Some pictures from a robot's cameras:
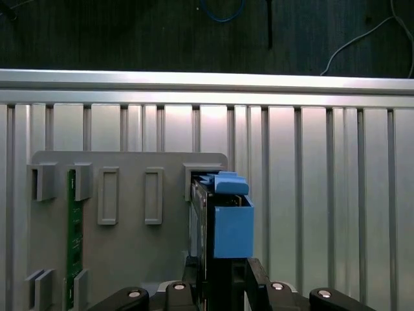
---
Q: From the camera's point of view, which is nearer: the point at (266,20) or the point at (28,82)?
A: The point at (28,82).
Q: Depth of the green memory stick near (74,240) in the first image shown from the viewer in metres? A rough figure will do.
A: 0.25 meters.
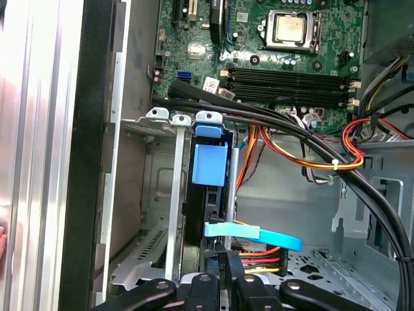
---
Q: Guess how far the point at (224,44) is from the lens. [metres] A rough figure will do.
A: 0.31 meters.
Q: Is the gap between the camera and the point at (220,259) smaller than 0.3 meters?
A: Yes.
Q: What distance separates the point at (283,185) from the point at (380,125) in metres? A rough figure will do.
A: 0.13 meters.
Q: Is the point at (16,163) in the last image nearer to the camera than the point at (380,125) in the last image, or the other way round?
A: The point at (380,125) in the last image.
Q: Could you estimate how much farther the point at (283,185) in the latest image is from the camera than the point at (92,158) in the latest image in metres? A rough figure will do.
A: 0.17 meters.
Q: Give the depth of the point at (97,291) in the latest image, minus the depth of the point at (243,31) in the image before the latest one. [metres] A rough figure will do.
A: -0.98 meters.
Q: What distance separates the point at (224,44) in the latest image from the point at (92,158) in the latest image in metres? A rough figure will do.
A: 0.23 meters.
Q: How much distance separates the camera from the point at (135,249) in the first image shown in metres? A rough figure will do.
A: 0.27 meters.
